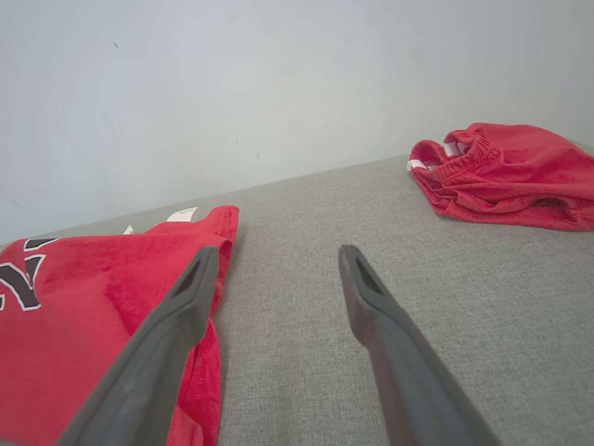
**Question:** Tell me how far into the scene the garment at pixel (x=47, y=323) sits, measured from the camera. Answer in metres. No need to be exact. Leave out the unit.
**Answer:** 0.21

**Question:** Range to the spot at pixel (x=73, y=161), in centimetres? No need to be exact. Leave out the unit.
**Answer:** 59

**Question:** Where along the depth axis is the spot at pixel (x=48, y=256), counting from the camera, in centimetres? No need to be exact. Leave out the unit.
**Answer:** 23

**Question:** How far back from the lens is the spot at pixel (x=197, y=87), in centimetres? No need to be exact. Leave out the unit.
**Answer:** 52

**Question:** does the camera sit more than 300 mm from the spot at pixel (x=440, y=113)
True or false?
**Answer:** true

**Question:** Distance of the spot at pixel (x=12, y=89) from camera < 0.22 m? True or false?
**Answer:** false

